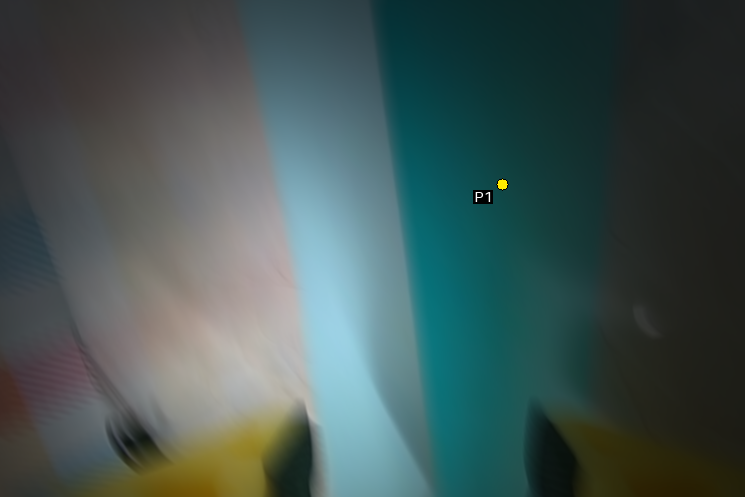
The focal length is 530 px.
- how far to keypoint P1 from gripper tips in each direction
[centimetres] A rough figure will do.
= right by 1; up by 4; forward by 2
